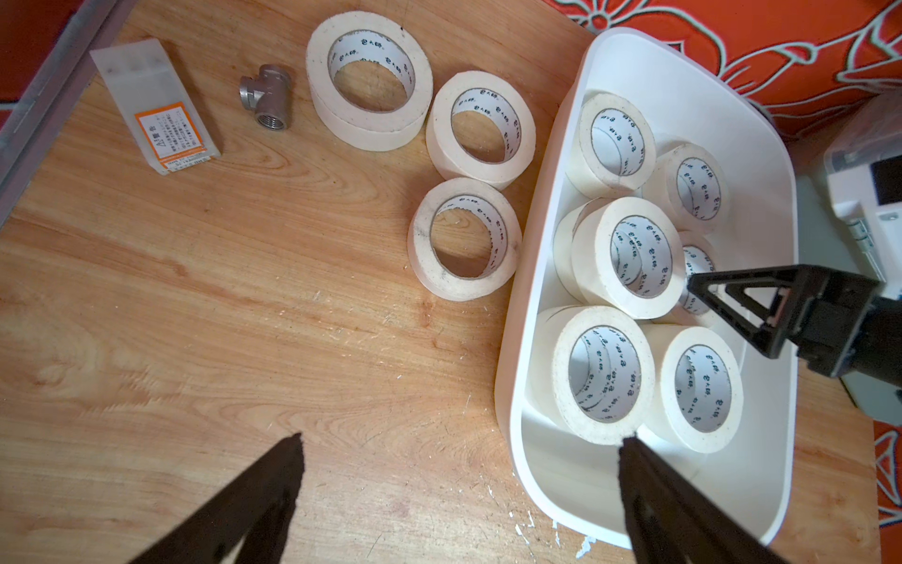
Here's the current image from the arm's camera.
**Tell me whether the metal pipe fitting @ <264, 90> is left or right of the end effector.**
left

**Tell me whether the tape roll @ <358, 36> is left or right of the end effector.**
left

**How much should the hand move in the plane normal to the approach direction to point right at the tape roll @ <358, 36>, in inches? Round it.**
left by 4 in; up by 6 in

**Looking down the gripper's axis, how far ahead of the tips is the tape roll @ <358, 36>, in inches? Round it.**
12 in

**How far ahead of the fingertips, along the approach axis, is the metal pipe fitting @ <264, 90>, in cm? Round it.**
25 cm

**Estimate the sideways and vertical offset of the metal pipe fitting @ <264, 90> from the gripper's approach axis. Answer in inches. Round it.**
left by 7 in; up by 4 in

